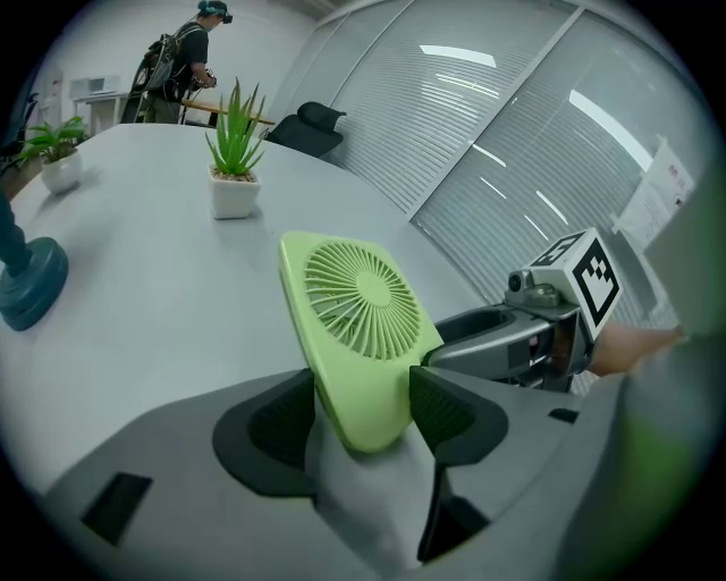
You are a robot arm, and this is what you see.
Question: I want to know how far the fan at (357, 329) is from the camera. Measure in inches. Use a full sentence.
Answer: Measured from the camera, the fan at (357, 329) is 4.0 inches away.

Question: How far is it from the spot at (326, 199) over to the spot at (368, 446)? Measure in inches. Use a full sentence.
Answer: The direct distance between the spot at (326, 199) and the spot at (368, 446) works out to 14.9 inches.

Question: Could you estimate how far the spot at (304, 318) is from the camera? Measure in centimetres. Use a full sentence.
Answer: The range from the camera to the spot at (304, 318) is 9.1 centimetres.

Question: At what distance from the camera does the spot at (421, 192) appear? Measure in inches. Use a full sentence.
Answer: From the viewpoint of this photo, the spot at (421, 192) is 23.9 inches away.

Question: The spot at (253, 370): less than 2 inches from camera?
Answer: No.

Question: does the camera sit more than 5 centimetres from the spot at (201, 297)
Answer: Yes.

